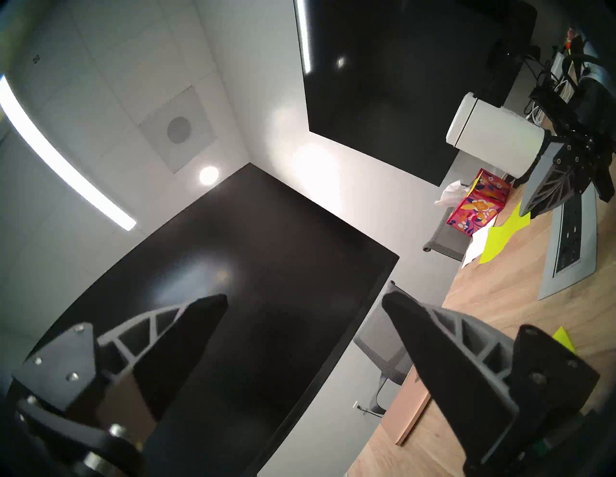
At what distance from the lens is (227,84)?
2013 mm

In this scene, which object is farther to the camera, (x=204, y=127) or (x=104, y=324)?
(x=204, y=127)

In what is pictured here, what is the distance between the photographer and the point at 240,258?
0.37 m

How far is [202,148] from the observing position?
2233 mm

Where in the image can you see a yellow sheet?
(500, 238)

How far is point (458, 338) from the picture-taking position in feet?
0.23

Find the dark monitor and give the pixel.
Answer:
(233,299)

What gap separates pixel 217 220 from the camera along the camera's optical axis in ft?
1.33

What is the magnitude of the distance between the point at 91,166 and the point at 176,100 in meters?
0.86

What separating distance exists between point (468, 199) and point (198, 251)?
84.5 centimetres

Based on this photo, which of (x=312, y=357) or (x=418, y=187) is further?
(x=418, y=187)

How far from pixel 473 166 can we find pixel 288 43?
135.2cm

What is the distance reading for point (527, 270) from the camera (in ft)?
1.19

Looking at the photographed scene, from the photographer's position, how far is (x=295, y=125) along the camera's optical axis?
1.89 meters

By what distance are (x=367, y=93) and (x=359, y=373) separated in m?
2.35

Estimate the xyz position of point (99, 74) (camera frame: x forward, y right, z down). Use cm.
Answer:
(116.2, -136.8, -107.4)

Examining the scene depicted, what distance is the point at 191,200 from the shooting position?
8.094ft

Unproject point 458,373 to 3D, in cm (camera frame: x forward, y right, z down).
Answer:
(6.1, 4.5, 4.0)

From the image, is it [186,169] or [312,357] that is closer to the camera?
[312,357]
